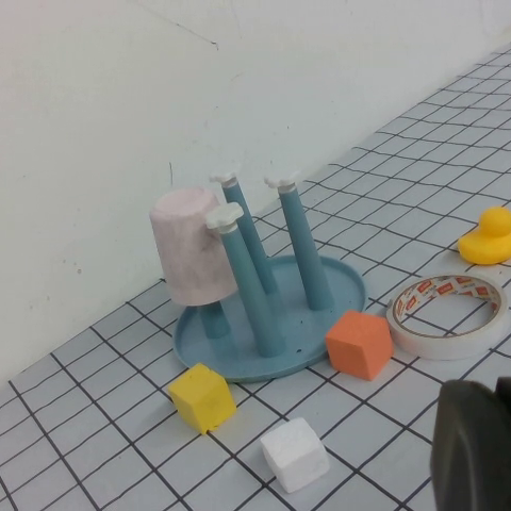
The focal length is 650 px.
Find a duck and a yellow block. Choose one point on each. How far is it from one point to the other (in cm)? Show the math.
Duck: at (490, 244), depth ≈ 58.3 cm
Yellow block: at (201, 396), depth ≈ 49.2 cm
Difference across the image ≈ 27.9 cm
Depth difference = 58.3 - 49.2 = 9.1 cm
Straight-line distance = √(difference across the image² + depth difference²) = √(27.9² + 9.1²) = 29.3 cm
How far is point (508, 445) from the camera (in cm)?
8.8
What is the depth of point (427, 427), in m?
0.446
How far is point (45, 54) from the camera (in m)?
0.629
